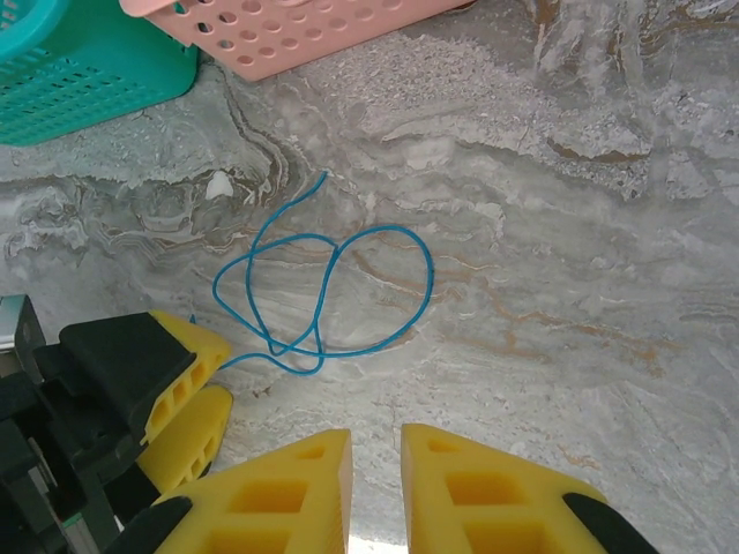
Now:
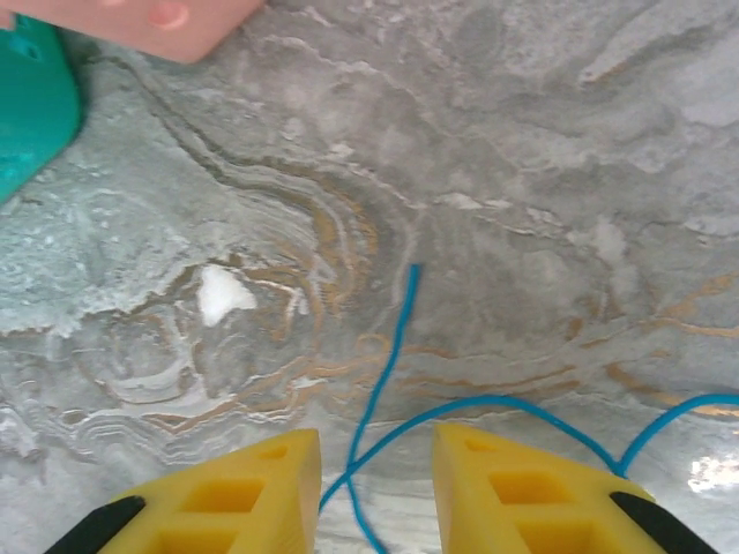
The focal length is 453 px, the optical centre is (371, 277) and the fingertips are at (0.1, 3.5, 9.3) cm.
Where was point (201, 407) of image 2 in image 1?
[185, 238]
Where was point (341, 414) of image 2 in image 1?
[247, 253]
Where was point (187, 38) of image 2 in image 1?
[250, 71]
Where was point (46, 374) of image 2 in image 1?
[110, 205]
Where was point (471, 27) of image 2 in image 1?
[356, 107]
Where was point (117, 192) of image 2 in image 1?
[191, 125]
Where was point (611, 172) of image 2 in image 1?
[380, 175]
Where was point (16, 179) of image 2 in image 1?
[148, 102]
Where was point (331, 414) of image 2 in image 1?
[243, 252]
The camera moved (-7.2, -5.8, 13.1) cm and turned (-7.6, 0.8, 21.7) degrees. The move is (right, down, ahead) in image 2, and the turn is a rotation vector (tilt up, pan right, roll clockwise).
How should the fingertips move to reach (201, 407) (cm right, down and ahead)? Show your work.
Match in image 1: (185, 238)
Lens distortion: small
Corrected for the turn = (185, 238) rotated by (7.6, -0.8, -21.7) degrees = (163, 252)
Parallax in y = 252 - 407 = -155 px
Pixels from centre = 252 - 277 = -25 px
Depth = (focal length * move down - pixels from centre * move ahead) / parallax = (453 * (-5.8) - (-25) * 13.1) / (-155) = (-2627.4 - (-327.5)) / (-155) = -2299.9 / (-155) = 14.8 cm
Right of the camera = (x - centre x) * depth / focal length = (201 - 371) * 14.8 / 453 = -5.6 cm
Down from the camera = (y - centre y) * depth / focal length = (407 - 277) * 14.8 / 453 = 4.2 cm
Offset = (right, down, depth) - fingertips = (-5.6, 4.2, 14.8) - (0.1, 3.5, 9.3) = (-5.7, 0.7, 5.5) cm
If I closed now, would that point be between the fingertips? no
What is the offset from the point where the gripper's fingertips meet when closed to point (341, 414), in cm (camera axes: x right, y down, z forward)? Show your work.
Match in image 1: (247, 253)
Lens distortion: small
Corrected for the turn = (247, 253) rotated by (7.6, -0.8, -21.7) degrees = (228, 243)
Parallax in y = 243 - 414 = -171 px
Pixels from centre = 243 - 277 = -34 px
Depth = (focal length * move down - pixels from centre * move ahead) / parallax = (453 * (-5.8) - (-34) * 13.1) / (-171) = (-2627.4 - (-445.4)) / (-171) = -2182 / (-171) = 12.8 cm
Right of the camera = (x - centre x) * depth / focal length = (341 - 371) * 12.8 / 453 = -0.8 cm
Down from the camera = (y - centre y) * depth / focal length = (414 - 277) * 12.8 / 453 = 3.9 cm
Offset = (right, down, depth) - fingertips = (-0.8, 3.9, 12.8) - (0.1, 3.5, 9.3) = (-0.9, 0.4, 3.5) cm
If I closed now, would that point be between the fingertips? no
